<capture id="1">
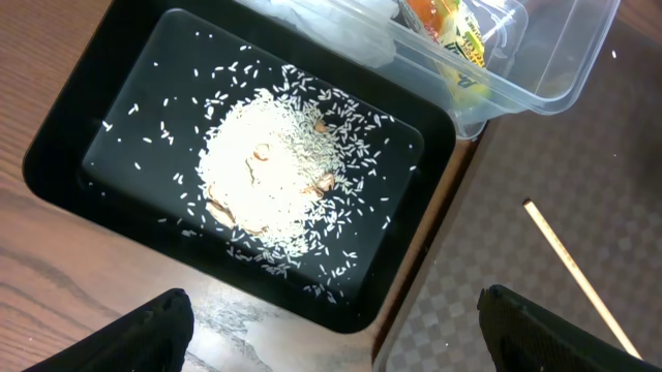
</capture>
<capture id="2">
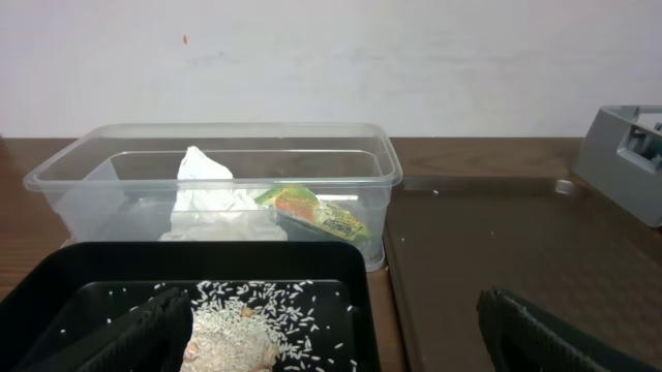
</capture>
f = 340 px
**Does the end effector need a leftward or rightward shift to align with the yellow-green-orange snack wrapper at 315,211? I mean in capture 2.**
Going by the photo, left.

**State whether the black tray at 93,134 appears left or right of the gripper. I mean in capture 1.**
Confirmed: left.

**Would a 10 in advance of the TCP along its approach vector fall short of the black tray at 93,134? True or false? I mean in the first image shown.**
false

